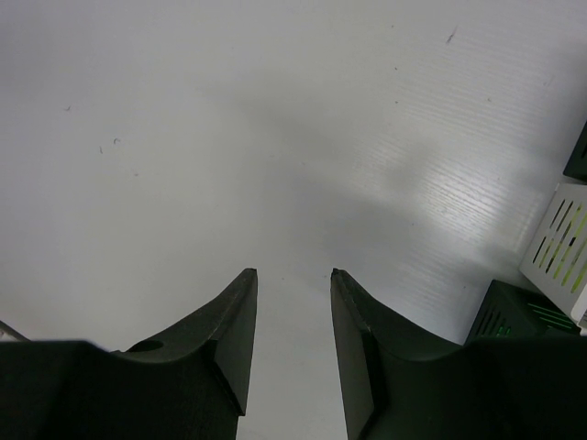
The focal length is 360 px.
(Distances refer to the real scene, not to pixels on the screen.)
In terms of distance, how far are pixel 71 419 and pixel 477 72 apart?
320 millimetres

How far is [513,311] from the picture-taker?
236mm

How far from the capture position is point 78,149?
0.389 m

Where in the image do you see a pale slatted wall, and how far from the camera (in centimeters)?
[561,240], 23.4 centimeters

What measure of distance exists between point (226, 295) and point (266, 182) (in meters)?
0.232

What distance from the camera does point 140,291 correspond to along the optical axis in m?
0.391

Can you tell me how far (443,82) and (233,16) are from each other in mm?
193

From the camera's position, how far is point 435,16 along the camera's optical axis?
279mm

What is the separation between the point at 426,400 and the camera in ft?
0.165

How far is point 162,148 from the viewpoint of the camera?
14.19 inches

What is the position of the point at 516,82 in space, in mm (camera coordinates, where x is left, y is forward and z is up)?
(-163, 269, 108)

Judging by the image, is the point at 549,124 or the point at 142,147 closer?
the point at 549,124

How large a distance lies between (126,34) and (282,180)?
0.217 metres

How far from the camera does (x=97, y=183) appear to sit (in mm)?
388

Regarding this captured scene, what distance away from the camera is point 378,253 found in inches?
12.41

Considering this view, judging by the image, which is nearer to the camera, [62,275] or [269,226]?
[269,226]

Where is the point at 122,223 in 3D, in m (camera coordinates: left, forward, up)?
(0.191, 0.386, 0.001)

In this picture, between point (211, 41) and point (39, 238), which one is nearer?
point (211, 41)
